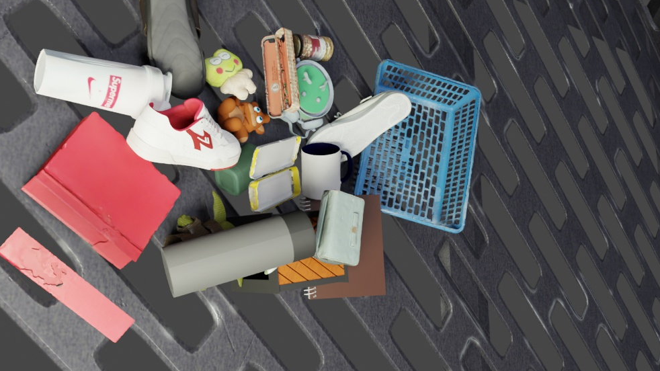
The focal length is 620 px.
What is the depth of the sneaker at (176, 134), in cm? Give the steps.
Edges: (126, 136), (241, 152)
Actual size parallel to the image plane: about 19.8 cm
Apparent size = sqrt((241 - 126)^2 + (152 - 136)^2) = 116 px
Distance = focal length * actual size / apparent size = 620 * 19.8 / 116 = 105.8 cm
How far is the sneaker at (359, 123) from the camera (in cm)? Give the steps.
Edges: (307, 144), (393, 90)
Actual size parallel to the image plane: about 21.9 cm
Apparent size = sqrt((393 - 307)^2 + (144 - 90)^2) = 102 px
Distance = focal length * actual size / apparent size = 620 * 21.9 / 102 = 133.1 cm
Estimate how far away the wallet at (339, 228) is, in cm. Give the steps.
Edges: (340, 190), (333, 264)
Actual size parallel to the image plane: about 13.3 cm
Apparent size = sqrt((340 - 333)^2 + (264 - 190)^2) = 74 px
Distance = focal length * actual size / apparent size = 620 * 13.3 / 74 = 111.4 cm
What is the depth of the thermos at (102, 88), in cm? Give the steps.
Edges: (34, 75), (170, 96)
Actual size parallel to the image plane: about 22.9 cm
Apparent size = sqrt((170 - 34)^2 + (96 - 75)^2) = 138 px
Distance = focal length * actual size / apparent size = 620 * 22.9 / 138 = 102.9 cm
